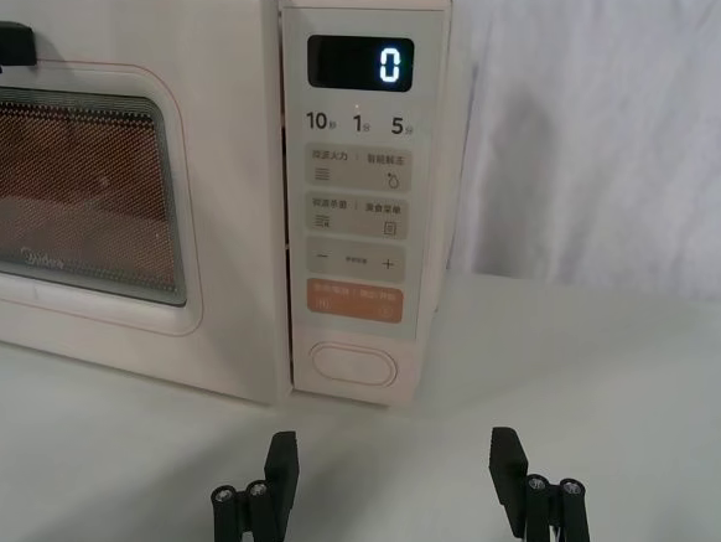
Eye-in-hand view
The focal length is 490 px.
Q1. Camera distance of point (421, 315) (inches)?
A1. Its depth is about 11.5 in.

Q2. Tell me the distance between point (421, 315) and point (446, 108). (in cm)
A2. Approximately 11.8 cm.

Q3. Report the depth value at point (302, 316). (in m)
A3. 0.307 m.

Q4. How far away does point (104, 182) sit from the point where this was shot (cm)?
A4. 30.3 cm or so.

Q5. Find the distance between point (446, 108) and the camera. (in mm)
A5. It's 252 mm away.

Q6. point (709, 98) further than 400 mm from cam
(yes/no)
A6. Yes.

